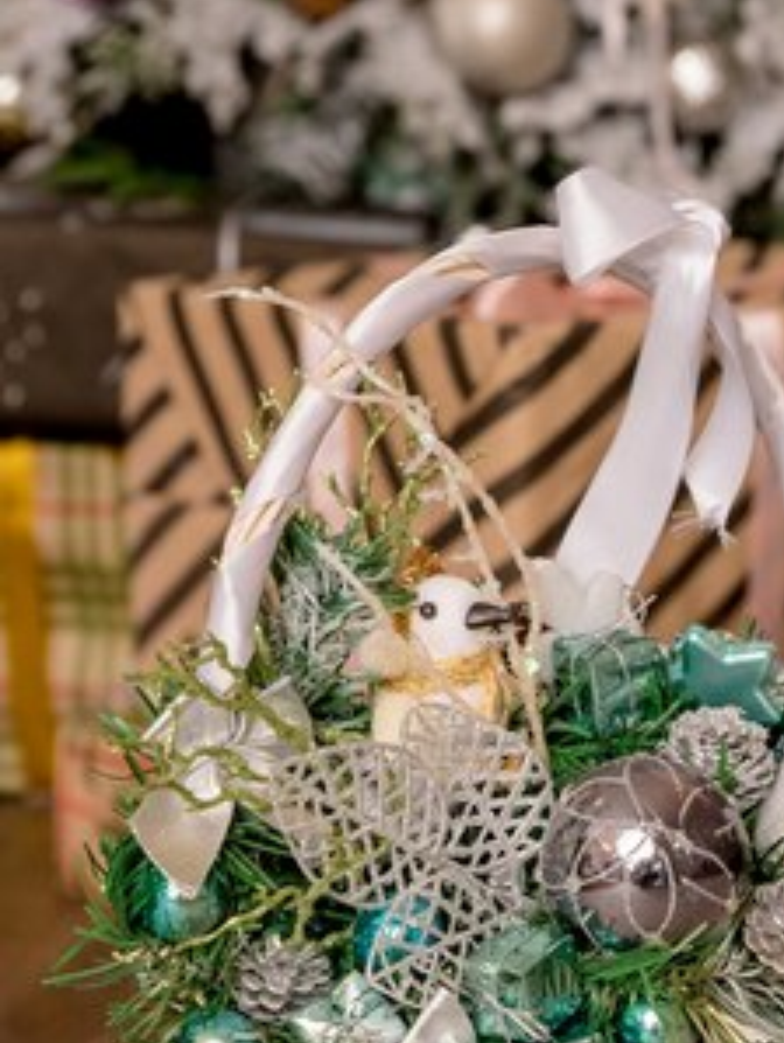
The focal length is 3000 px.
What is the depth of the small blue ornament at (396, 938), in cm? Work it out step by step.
Edge pixels: (354, 947), (439, 916)
Actual size ≈ 3.6 cm
Size in pixels = √((439 − 354)² + (947 − 916)²) = 90 px
Distance = focal length × actual size / size in pixels = 3000 × 3.6 / 90 = 120.0 cm
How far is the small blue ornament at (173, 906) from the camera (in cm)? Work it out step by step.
Edge pixels: (136, 906), (223, 906)
Actual size ≈ 3.5 cm
Size in pixels = 223 − 136 = 87 px
Distance = focal length × actual size / size in pixels = 3000 × 3.5 / 87 = 120.7 cm
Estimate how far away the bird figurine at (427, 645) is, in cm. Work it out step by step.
Edge pixels: (373, 736), (511, 607)
Actual size ≈ 7.8 cm
Size in pixels = √((511 − 373)² + (736 − 607)²) = 189 px
Distance = focal length × actual size / size in pixels = 3000 × 7.8 / 189 = 123.8 cm
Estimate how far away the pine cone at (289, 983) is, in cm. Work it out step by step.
Edge pixels: (234, 977), (332, 977)
Actual size ≈ 3.9 cm
Size in pixels = 332 − 234 = 98 px
Distance = focal length × actual size / size in pixels = 3000 × 3.9 / 98 = 119.4 cm
